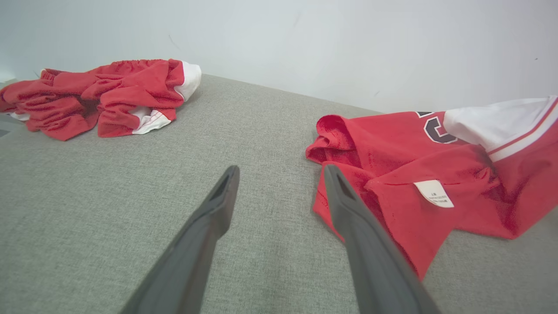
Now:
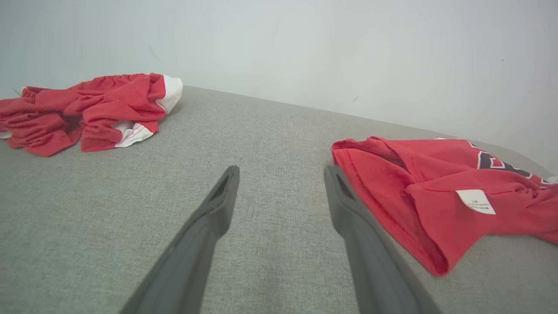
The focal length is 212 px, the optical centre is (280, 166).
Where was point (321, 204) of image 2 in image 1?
hidden
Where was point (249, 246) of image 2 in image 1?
[268, 245]
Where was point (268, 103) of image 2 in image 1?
[287, 94]
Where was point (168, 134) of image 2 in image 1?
[186, 123]
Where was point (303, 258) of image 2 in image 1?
[325, 261]
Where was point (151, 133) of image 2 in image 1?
[168, 121]
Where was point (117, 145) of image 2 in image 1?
[134, 131]
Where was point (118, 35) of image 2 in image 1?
[137, 21]
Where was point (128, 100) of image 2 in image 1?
[147, 86]
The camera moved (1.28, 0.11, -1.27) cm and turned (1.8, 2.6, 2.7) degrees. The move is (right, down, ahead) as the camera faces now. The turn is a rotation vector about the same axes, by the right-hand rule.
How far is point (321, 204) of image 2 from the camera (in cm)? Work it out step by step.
In image 1: hidden, so can't triangulate
Estimated depth ≈ 23.0 cm
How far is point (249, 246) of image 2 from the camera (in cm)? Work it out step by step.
In image 1: (268, 245)
Lens distortion: small
Corrected for the turn = (268, 245) rotated by (-1.8, -2.6, -2.7) degrees = (262, 254)
Shift in x = 262 - 249 = 13 px
Pixels from centre = 262 - 280 = -18 px
Depth = (focal length * move right - pixels from centre * move ahead) / shift = (212 * 1.28 - (-18) * (-1.27)) / 13 = (271.36 - 22.86) / 13 = 248.5 / 13 = 19.1 cm
